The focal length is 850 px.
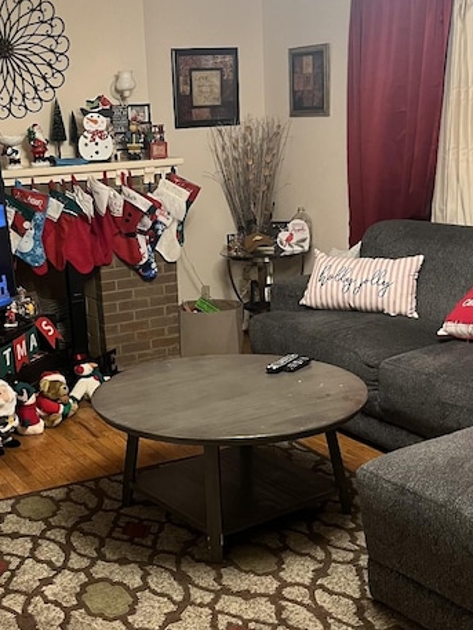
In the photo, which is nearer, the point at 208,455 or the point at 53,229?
the point at 208,455

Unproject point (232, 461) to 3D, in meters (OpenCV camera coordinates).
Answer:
(-0.02, 0.52, 3.05)

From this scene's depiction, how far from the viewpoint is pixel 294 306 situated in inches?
159

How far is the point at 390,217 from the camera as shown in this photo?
4420 mm

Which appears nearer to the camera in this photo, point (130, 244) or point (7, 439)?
point (7, 439)

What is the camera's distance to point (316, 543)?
2.66 metres

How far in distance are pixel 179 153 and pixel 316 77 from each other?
889mm

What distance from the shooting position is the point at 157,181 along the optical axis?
4.65 meters

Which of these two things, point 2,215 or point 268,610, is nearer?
point 268,610

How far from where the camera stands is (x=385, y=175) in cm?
442

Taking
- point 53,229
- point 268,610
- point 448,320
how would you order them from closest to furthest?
point 268,610, point 448,320, point 53,229

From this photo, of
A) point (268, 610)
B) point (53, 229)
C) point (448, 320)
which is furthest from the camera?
point (53, 229)

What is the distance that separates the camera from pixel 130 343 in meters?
4.58

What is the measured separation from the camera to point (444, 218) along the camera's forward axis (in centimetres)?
418

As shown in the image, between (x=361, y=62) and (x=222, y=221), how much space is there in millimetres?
1319

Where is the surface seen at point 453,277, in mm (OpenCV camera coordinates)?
(923, -158, 3730)

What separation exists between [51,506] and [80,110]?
235 centimetres

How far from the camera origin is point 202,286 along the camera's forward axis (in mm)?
5280

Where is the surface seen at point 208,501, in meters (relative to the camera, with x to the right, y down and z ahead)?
(-0.08, 0.55, 2.50)

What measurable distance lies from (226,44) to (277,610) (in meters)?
3.75

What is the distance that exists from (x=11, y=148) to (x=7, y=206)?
0.34 m

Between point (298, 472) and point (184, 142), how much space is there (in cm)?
267

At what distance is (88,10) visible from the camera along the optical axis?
444cm
